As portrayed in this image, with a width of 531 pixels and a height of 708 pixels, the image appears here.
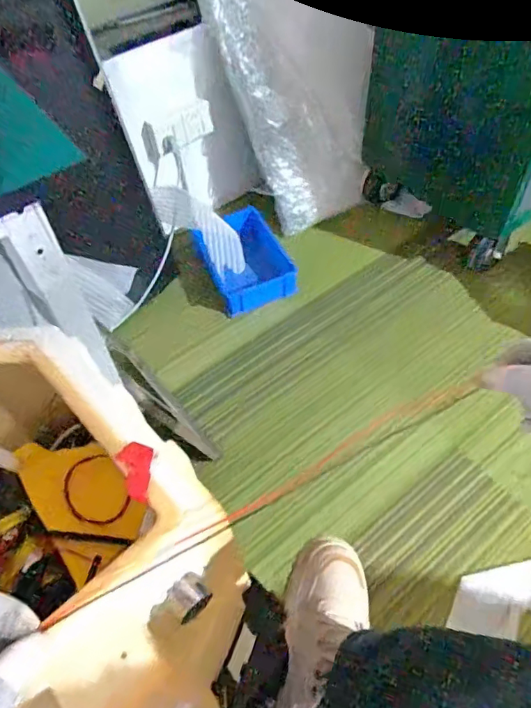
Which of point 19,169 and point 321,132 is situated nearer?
point 19,169

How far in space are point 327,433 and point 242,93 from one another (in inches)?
33.41

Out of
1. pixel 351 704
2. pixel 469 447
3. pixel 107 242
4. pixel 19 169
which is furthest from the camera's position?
pixel 107 242

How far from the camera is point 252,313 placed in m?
1.267

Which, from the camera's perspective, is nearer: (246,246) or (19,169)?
(19,169)

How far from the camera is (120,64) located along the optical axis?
3.712ft

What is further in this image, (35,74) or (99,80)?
(99,80)

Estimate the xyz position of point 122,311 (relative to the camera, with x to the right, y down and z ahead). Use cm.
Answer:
(-34.3, -10.2, 123.0)

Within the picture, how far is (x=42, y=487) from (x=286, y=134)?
1.121 meters

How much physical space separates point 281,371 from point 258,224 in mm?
431

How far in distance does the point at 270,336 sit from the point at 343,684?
81.0 centimetres

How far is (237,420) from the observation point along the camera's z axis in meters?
1.105

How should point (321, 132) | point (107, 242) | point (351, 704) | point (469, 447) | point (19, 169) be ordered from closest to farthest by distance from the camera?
point (351, 704), point (19, 169), point (469, 447), point (107, 242), point (321, 132)

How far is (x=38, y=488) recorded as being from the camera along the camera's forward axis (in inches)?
20.46

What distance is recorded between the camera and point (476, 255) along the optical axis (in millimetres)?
1307

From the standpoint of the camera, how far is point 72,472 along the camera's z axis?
553 millimetres

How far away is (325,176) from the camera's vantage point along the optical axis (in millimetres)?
1546

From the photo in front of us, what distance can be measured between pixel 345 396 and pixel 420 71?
0.875m

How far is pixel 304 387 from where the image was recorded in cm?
114.4

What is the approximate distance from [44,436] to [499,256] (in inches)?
44.15

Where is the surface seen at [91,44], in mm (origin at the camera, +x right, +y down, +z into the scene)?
(-362, -645, 1062)

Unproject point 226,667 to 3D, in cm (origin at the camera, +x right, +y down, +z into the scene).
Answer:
(-3.9, 31.3, 51.0)

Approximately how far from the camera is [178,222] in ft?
4.423
